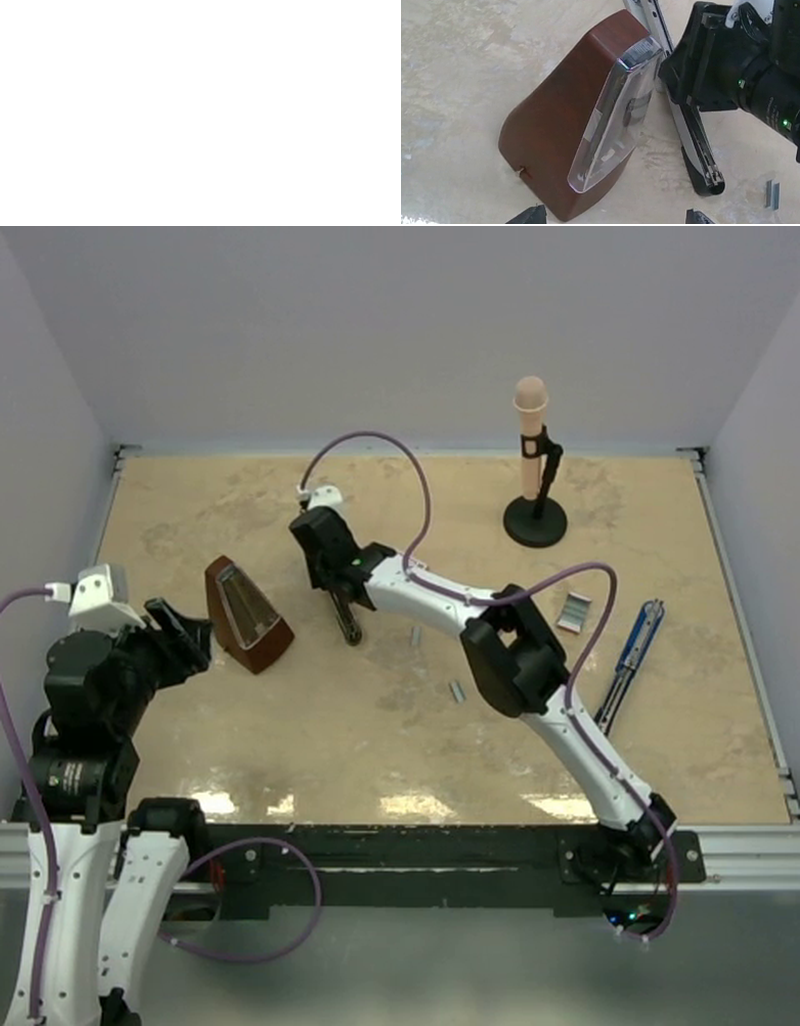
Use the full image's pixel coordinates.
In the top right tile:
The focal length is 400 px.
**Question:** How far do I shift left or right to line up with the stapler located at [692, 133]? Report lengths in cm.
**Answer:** 7.1 cm right

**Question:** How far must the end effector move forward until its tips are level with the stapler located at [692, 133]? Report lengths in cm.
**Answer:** around 23.5 cm

